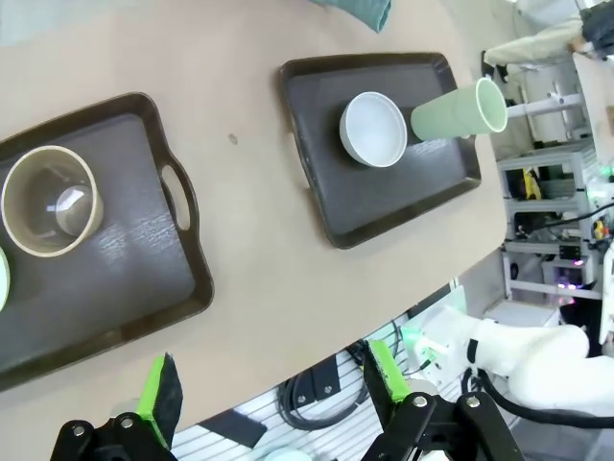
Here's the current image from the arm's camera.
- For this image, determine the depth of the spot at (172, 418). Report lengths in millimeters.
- 109 millimeters.
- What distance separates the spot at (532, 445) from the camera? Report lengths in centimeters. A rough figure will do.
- 227 centimeters.
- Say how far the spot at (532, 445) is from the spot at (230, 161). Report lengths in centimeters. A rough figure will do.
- 352 centimeters.
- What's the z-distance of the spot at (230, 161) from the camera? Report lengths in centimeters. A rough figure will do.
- 45 centimeters.
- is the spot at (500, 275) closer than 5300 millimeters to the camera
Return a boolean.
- True
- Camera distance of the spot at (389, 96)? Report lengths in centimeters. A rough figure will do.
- 56 centimeters.
